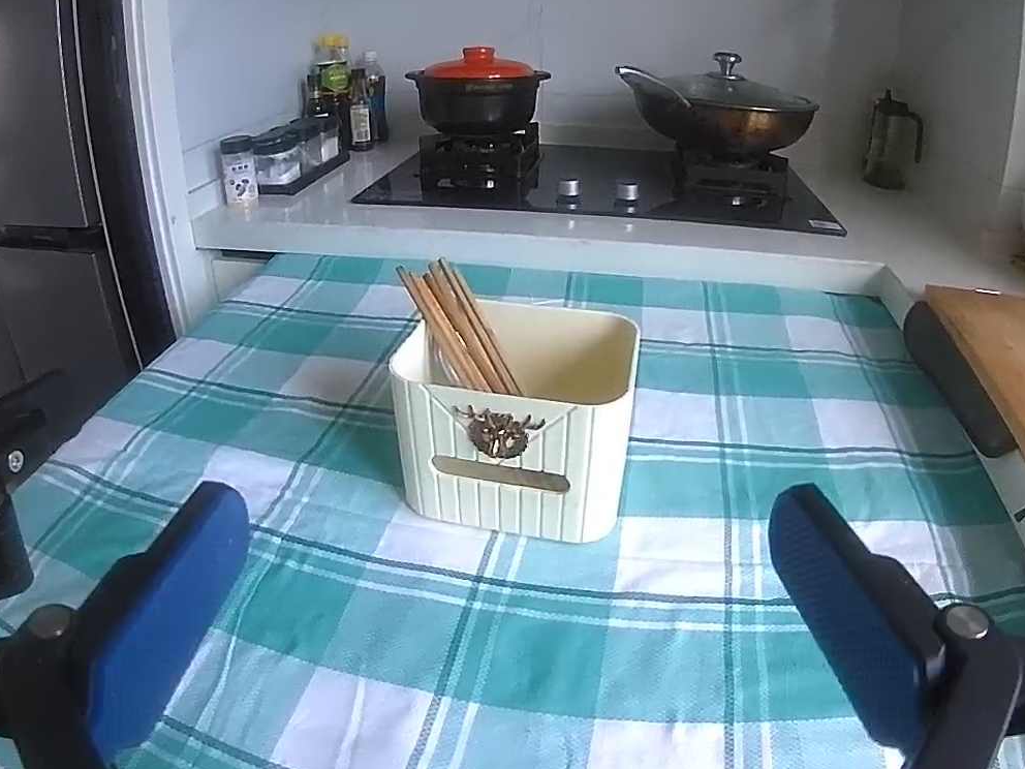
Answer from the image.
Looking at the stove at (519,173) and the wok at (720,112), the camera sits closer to the wok.
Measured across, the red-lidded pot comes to 200 millimeters.
